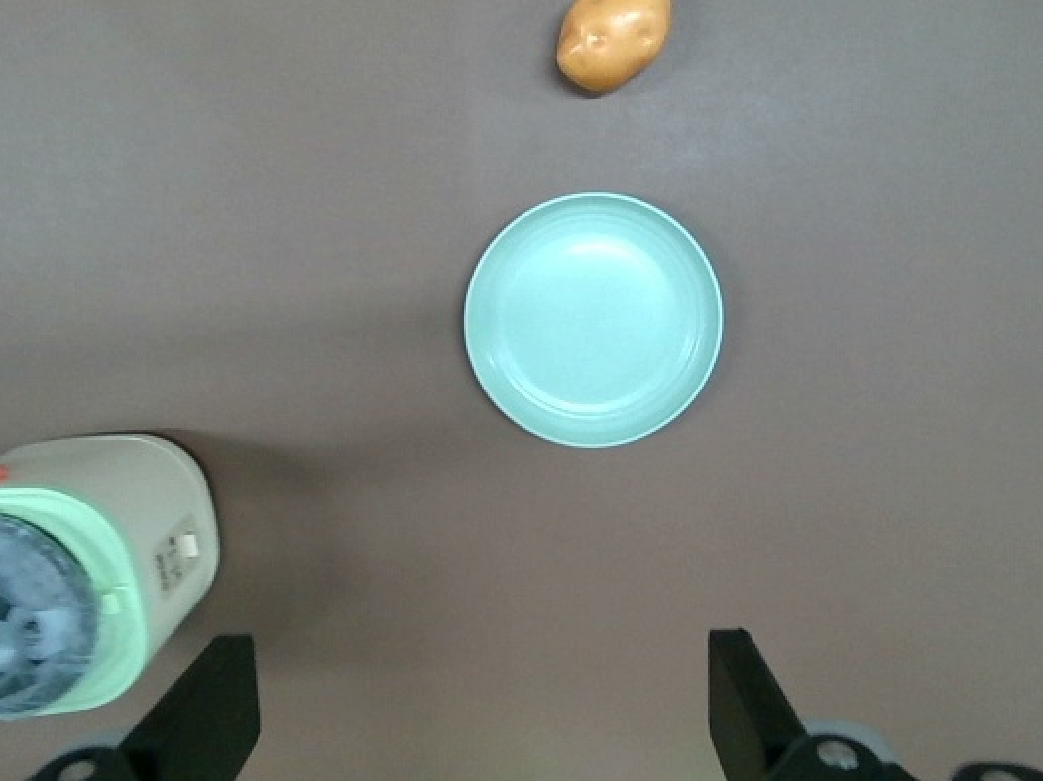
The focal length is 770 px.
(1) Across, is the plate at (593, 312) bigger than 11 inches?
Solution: no
